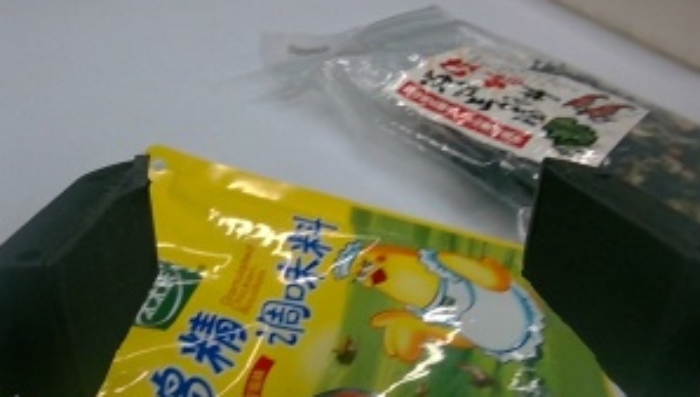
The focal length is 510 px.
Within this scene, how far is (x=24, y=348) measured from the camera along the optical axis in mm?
67

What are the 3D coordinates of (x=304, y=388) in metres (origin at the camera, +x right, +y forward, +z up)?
(-0.015, 0.159, -0.060)

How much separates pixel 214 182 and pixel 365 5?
266 millimetres

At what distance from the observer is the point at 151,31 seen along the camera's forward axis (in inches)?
13.71

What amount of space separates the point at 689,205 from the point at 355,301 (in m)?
0.169

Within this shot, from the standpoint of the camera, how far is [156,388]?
0.509ft

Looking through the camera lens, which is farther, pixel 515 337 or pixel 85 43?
pixel 85 43

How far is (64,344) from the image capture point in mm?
68

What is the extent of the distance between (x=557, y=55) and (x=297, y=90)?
0.720 ft

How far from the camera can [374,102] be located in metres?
0.317

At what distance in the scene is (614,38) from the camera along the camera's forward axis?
1.482ft

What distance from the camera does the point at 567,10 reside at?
0.484 meters

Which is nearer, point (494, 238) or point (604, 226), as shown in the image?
point (604, 226)

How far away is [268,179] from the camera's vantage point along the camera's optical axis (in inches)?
9.20

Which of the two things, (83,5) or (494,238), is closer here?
(494,238)

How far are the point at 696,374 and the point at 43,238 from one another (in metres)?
0.099

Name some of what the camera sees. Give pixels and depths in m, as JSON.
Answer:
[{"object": "cartoon chick", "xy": [449, 304], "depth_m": 0.187}]

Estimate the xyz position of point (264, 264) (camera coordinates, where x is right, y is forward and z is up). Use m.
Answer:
(-0.034, 0.200, -0.026)
